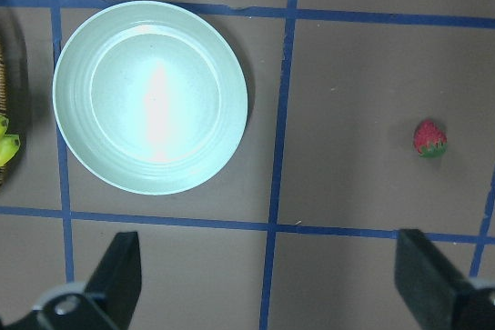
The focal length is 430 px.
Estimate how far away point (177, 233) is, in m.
0.498
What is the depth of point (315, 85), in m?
0.444
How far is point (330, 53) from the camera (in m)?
0.435
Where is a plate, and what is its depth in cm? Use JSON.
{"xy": [149, 89], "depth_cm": 44.7}
